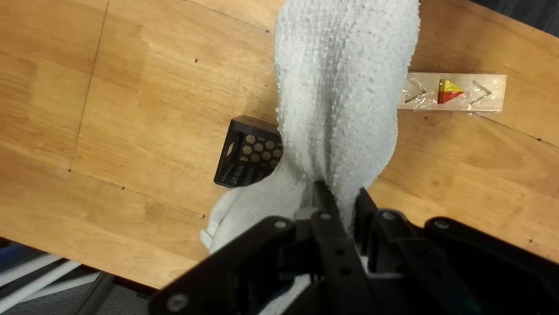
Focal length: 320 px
From the lens, the box at <250, 124> is about 36.6 cm away.
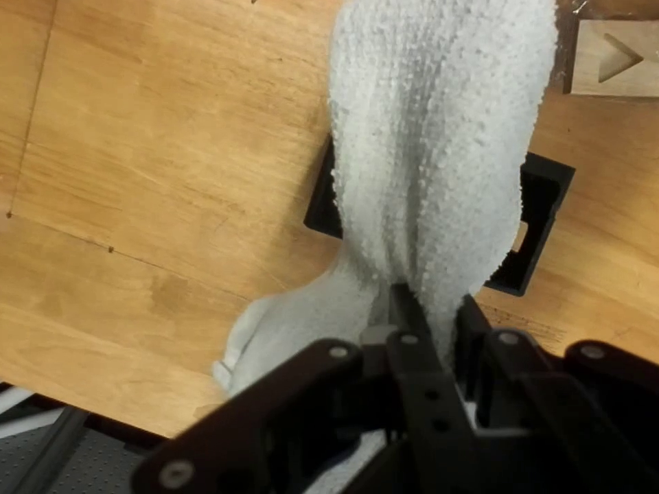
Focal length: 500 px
From the lens, the box at <549, 167> is about 27.4 cm away.
